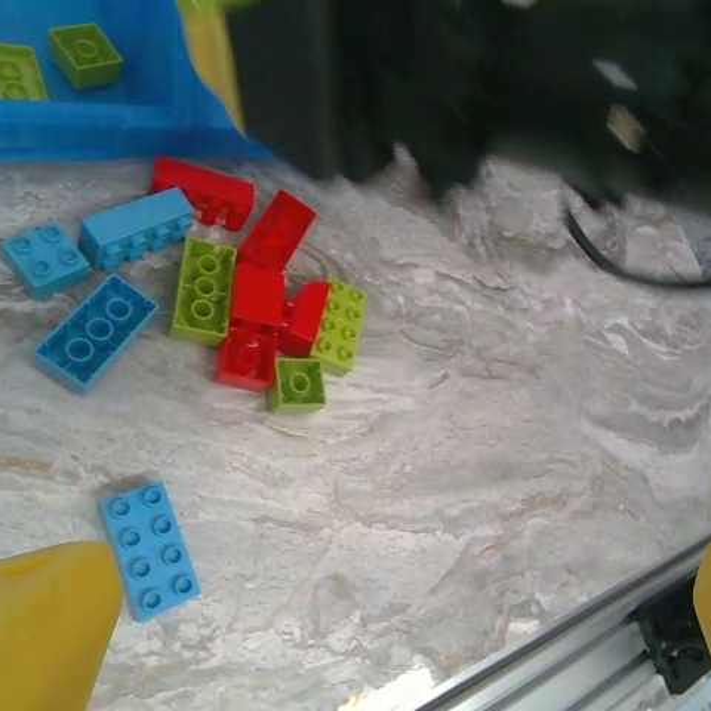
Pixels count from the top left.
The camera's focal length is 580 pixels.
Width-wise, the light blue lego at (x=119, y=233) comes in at 29mm.
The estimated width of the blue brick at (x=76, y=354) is 35mm.
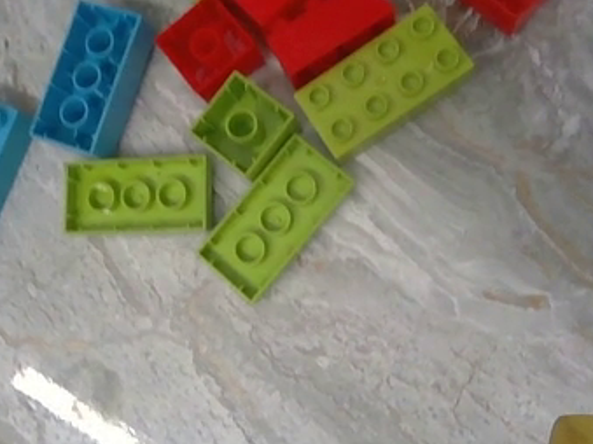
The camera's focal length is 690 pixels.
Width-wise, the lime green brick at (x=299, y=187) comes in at 31mm.
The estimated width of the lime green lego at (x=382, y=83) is 33mm.
